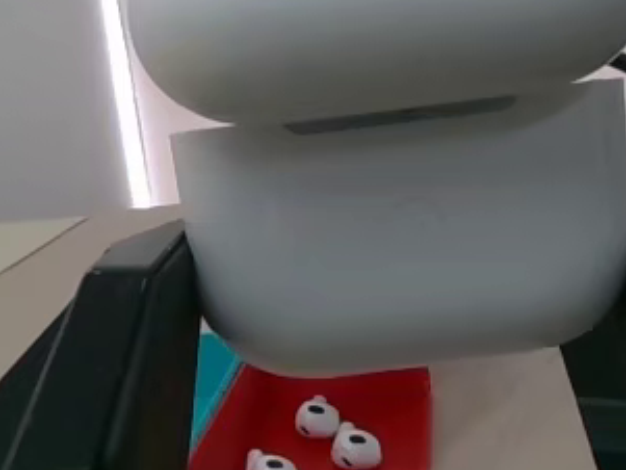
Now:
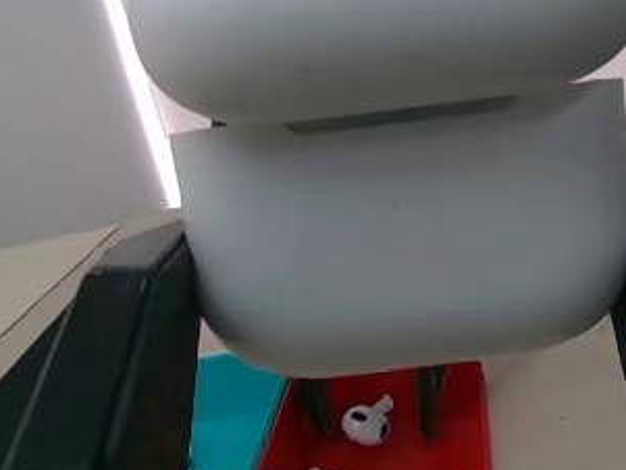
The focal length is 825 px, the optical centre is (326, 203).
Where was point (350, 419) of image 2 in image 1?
[306, 411]
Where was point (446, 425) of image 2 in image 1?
[389, 426]
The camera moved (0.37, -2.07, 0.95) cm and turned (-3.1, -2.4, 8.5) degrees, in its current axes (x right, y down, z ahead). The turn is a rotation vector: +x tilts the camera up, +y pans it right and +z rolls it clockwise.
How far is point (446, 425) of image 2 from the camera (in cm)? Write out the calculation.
Match in image 1: (389, 426)
Lens distortion: small
Without the rotation = (389, 426) rotated by (3.1, 2.4, -8.5) degrees = (452, 366)
Shift in y = 366 - 425 = -59 px
Pixels from centre = 366 - 203 = 163 px
Depth = (focal length * move down - pixels from centre * move ahead) / shift = (825 * (-2.07) - 163 * 0.95) / (-59) = (-1707.75 - 154.85) / (-59) = -1862.6 / (-59) = 31.6 cm
